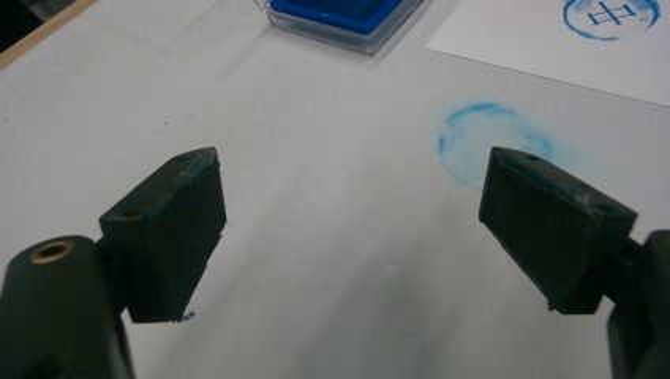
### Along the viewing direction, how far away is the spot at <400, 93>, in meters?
0.180

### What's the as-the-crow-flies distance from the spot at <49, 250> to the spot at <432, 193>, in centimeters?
12.6

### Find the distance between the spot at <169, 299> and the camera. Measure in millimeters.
72

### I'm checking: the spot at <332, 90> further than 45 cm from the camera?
No

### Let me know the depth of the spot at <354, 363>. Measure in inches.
4.7

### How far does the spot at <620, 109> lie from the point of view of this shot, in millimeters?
146

